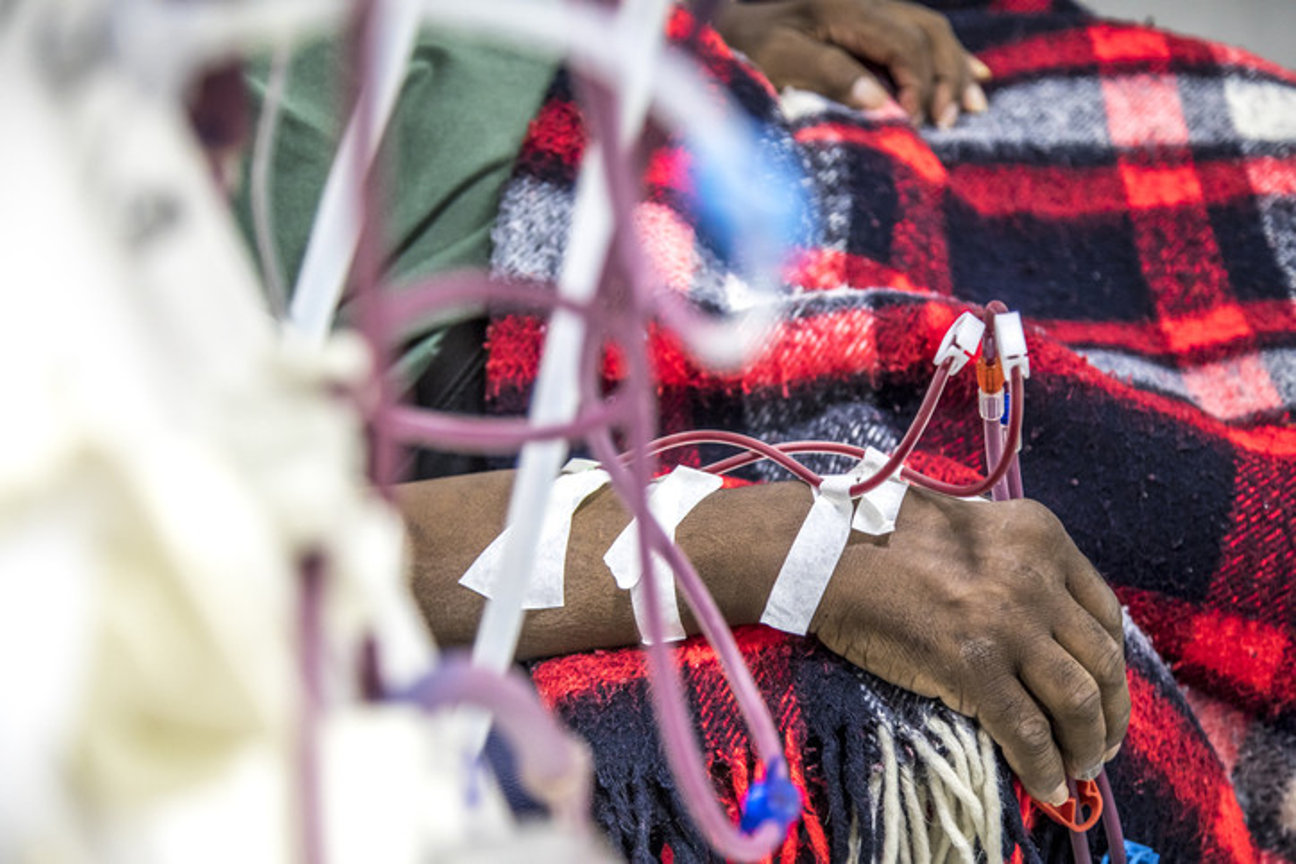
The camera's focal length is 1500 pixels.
Is pixel (786, 537) more remote from the camera than pixel (111, 566)? (Y/N)
=> Y
Along the viewing direction, how far away is the white medical tape at pixel (668, 517)? I need it in centimeters.
=> about 55 centimeters
What's the front-to-back distance from pixel (76, 453) to pixel (1191, 240), relative to the camera? I need it in centimeters.
=> about 52 centimeters
Please compute the straight-line distance between the white medical tape at pixel (668, 517) and pixel (786, 537). I need it in centimeters.
=> about 4 centimeters
What's the as-the-crow-flies distance from pixel (111, 566) to pixel (1191, 240)? I need it in centimeters.
=> about 67 centimeters
